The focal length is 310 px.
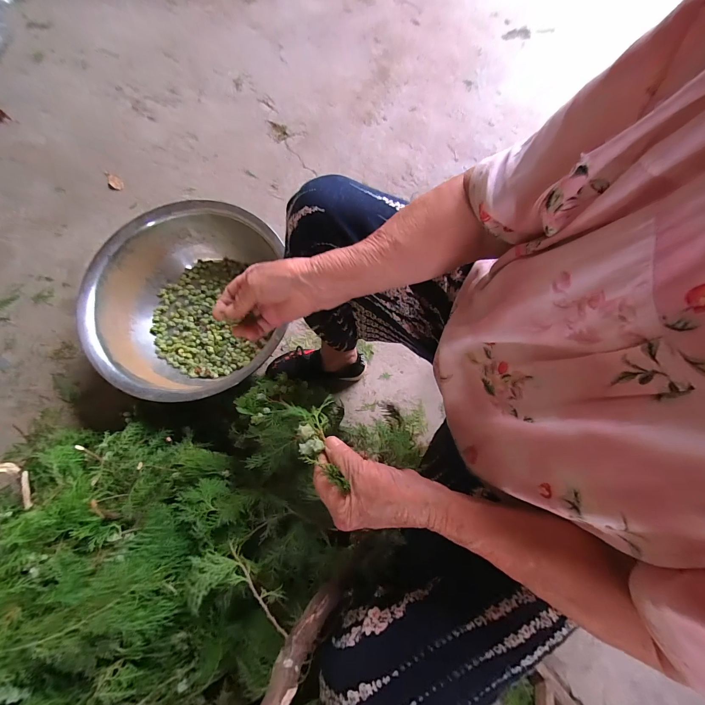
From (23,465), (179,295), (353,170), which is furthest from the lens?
(353,170)

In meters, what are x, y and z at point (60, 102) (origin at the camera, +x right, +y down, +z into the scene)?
(-0.896, -0.767, 0.959)

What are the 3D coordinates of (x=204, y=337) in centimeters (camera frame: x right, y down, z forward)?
(-36.6, -3.7, 77.1)

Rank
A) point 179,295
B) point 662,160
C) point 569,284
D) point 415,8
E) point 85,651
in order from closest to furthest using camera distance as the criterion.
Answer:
1. point 662,160
2. point 569,284
3. point 85,651
4. point 179,295
5. point 415,8

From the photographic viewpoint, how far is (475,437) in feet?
1.072

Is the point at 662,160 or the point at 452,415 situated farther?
the point at 452,415

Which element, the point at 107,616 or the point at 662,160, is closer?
the point at 662,160

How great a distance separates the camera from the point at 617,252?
18.7 cm

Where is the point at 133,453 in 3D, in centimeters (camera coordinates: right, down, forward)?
(-42.2, 19.4, 60.1)

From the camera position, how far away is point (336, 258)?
32.3cm

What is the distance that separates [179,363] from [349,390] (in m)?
0.420

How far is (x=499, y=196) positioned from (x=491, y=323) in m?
0.106

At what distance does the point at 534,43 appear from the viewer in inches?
39.87

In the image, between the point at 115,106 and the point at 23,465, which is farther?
the point at 115,106

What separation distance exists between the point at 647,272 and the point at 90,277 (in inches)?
34.61

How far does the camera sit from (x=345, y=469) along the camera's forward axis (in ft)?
0.955

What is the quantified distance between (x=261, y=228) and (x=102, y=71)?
883 mm

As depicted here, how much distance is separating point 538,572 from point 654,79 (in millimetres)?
330

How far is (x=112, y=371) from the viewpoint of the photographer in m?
0.626

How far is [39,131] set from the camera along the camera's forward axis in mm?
928

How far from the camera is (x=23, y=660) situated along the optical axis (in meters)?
0.380

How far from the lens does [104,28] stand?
39.77 inches

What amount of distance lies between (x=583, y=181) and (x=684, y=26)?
71 mm
